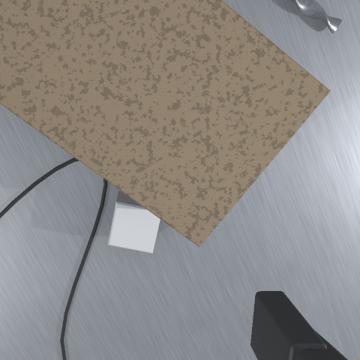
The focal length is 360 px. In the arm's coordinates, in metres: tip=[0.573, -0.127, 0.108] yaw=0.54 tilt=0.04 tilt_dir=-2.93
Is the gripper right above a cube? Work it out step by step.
Cube: pixel (132, 226)
Where the gripper would land: (132, 177)
Error right in the picture ≈ 0.002 m
Error up in the picture ≈ -0.028 m
Picture right, in the arm's axes = (cos(yaw), sin(yaw)) = (cos(0.54), sin(0.54)) = (0.858, 0.514)
Picture up, in the arm's axes = (-sin(yaw), cos(yaw)) = (-0.514, 0.858)
Move = error right × picture right + error up × picture up = 0.002 × (0.858, 0.514) + (-0.028) × (-0.514, 0.858) = (0.016, -0.023) m
New position = tip + move = (0.573, -0.127) + (0.016, -0.023) = (0.589, -0.150) m
Distance to move = √(0.016² + (-0.023)²) = 0.028 m
Lined up (within 0.02 m)? 0.028 ≥ 0.02, so no
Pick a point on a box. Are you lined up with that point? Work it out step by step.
Box: pixel (148, 95)
Where the gripper would land: (132, 177)
Error right in the picture ≈ 0.009 m
Error up in the picture ≈ 0.063 m
Picture right, in the arm's axes = (cos(yaw), sin(yaw)) = (cos(0.54), sin(0.54)) = (0.858, 0.514)
Picture up, in the arm's axes = (-sin(yaw), cos(yaw)) = (-0.514, 0.858)
Move = error right × picture right + error up × picture up = 0.009 × (0.858, 0.514) + 0.063 × (-0.514, 0.858) = (-0.025, 0.059) m
New position = tip + move = (0.573, -0.127) + (-0.025, 0.059) = (0.548, -0.068) m
Distance to move = √((-0.025)² + 0.059²) = 0.064 m
Lined up (within 0.02 m)? 0.064 ≥ 0.02, so no
